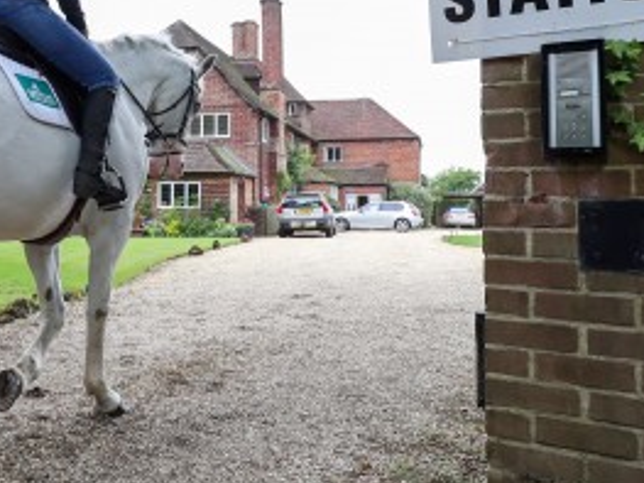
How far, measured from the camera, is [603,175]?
2347 mm

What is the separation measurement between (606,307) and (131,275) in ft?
34.1

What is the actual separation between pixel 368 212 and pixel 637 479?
37.6 meters

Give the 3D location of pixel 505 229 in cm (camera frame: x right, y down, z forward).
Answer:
(58, -5, 248)

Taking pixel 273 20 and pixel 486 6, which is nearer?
pixel 486 6

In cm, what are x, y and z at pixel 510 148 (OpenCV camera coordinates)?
(60, -33, 247)

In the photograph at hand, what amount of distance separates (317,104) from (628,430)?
192ft

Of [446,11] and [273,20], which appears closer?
[446,11]

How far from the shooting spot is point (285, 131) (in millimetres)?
45322

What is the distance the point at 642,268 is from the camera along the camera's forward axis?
7.56 ft

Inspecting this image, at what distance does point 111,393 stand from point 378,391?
6.09 ft

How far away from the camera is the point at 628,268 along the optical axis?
7.61 feet

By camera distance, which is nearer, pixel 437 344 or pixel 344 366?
pixel 344 366

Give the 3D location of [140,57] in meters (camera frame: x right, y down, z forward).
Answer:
(-1.19, -1.21, 4.23)

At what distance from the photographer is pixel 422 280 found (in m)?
12.7

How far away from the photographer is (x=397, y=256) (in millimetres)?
18629

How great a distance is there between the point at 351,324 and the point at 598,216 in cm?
559

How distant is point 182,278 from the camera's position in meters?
12.0

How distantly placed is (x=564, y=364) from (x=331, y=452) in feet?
4.85

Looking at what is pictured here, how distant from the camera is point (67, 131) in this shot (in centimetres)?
294

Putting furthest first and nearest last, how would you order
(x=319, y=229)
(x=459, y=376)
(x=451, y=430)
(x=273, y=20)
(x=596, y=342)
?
1. (x=273, y=20)
2. (x=319, y=229)
3. (x=459, y=376)
4. (x=451, y=430)
5. (x=596, y=342)

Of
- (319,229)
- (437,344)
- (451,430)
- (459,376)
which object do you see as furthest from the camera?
(319,229)

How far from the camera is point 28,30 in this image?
291 cm
